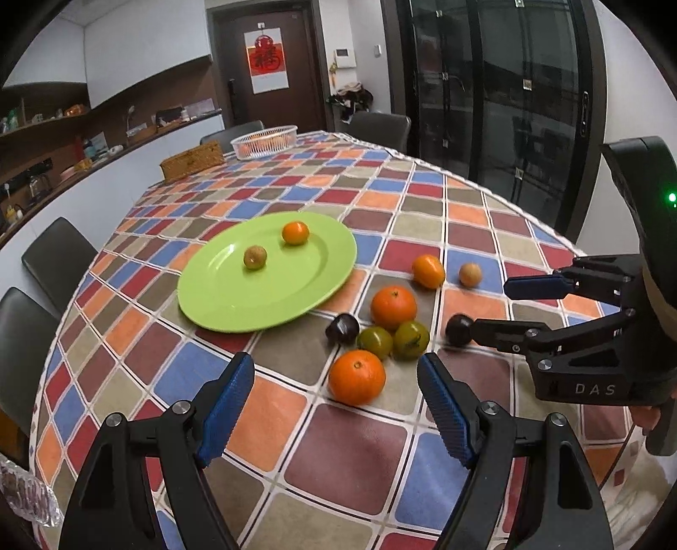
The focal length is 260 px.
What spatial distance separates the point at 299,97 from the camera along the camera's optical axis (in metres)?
1.977

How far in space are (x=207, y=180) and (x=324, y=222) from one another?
59.1 cm

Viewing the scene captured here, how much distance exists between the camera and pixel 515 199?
113.2 centimetres

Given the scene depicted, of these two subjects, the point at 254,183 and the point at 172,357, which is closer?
the point at 172,357

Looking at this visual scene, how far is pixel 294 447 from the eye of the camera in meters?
0.156

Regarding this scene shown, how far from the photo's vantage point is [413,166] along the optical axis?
1.863ft

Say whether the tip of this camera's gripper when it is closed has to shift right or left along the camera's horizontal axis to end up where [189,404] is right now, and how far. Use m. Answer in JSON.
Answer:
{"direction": "left", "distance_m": 0.050}

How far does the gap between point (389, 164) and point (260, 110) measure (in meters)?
2.066

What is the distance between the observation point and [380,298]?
0.216 metres

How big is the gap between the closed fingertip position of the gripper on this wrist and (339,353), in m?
0.086

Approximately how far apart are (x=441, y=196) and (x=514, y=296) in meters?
0.314

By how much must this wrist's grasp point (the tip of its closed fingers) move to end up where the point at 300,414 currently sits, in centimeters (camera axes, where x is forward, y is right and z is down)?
(4.5, -2.6, 5.9)

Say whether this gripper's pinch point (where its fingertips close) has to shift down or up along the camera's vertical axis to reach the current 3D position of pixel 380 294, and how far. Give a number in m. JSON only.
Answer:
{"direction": "up", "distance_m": 0.029}

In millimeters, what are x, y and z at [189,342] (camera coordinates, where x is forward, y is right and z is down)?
(235, -151, 56)

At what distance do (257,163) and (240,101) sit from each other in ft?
5.786

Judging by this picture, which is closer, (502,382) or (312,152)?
(502,382)

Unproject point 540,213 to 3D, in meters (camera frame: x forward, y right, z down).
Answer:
(1.003, 1.066, -0.387)

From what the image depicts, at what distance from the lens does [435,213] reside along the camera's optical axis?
0.378 meters

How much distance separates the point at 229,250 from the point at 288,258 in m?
0.094

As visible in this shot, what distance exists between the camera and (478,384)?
17.4 cm

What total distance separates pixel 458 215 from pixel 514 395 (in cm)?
29.6

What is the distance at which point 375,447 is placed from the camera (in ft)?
0.497

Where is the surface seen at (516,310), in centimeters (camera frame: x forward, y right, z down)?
(22.1, 18.6, 2.4)

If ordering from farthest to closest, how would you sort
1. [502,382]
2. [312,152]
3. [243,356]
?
[312,152]
[502,382]
[243,356]

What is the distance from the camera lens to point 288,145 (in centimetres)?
86.5

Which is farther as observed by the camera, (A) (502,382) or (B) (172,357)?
(B) (172,357)

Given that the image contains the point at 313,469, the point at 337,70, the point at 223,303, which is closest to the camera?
the point at 313,469
